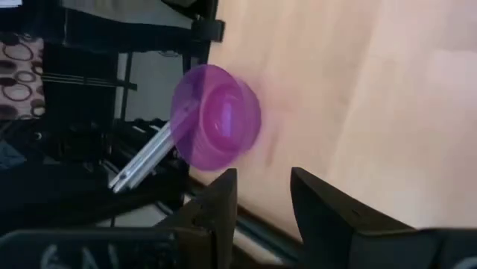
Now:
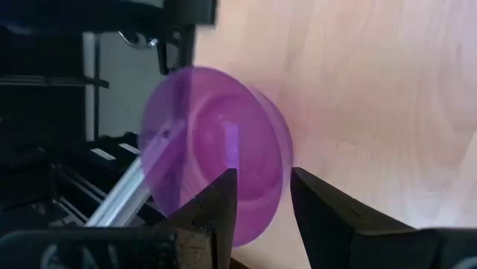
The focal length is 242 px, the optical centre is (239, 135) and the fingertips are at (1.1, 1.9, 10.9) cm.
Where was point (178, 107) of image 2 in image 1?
[195, 92]
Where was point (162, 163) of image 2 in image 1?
[182, 126]
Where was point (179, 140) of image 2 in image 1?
[194, 114]
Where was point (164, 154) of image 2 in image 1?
[184, 121]
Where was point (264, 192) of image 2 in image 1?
[242, 146]
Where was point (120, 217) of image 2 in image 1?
[146, 164]
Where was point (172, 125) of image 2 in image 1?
[190, 104]
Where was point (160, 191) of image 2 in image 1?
[180, 142]
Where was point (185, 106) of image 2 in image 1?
[199, 91]
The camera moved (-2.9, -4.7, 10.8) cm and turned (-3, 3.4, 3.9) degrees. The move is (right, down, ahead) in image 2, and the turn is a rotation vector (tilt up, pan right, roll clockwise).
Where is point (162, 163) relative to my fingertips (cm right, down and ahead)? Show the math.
Match in image 1: (182, 126)
Lens distortion: small
With the camera's turn undone = (182, 126) rotated by (3, -3.4, -3.9) degrees = (165, 118)
Disparity in y = 118 − 163 = -45 px
Pixels from centre = 118 − 135 = -17 px
Depth = (focal length × move down − pixels from centre × move ahead) / disparity = (242 × (-4.7) − (-17) × 10.8) / (-45) = (-1137.4 − (-183.6)) / (-45) = -953.8 / (-45) = 21.2 cm
Right of the camera = (x − centre x) × depth / focal length = (162 − 239) × 21.2 / 242 = -6.7 cm
Down from the camera = (y − centre y) × depth / focal length = (163 − 135) × 21.2 / 242 = 2.5 cm
Offset = (right, down, depth) − fingertips = (-6.7, 2.5, 21.2) − (1.1, 1.9, 10.9) = (-7.8, 0.6, 10.3) cm
Between the fingers? no
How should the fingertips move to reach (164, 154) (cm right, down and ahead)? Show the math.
Match in image 1: (184, 121)
Lens distortion: small
With the camera's turn undone = (184, 121) rotated by (3, -3.4, -3.9) degrees = (167, 112)
Disparity in y = 112 − 154 = -42 px
Pixels from centre = 112 − 135 = -23 px
Depth = (focal length × move down − pixels from centre × move ahead) / disparity = (242 × (-4.7) − (-23) × 10.8) / (-42) = (-1137.4 − (-248.4)) / (-42) = -889 / (-42) = 21.2 cm
Right of the camera = (x − centre x) × depth / focal length = (164 − 239) × 21.2 / 242 = -6.6 cm
Down from the camera = (y − centre y) × depth / focal length = (154 − 135) × 21.2 / 242 = 1.7 cm
Offset = (right, down, depth) − fingertips = (-6.6, 1.7, 21.2) − (1.1, 1.9, 10.9) = (-7.7, -0.2, 10.3) cm
Between the fingers? no
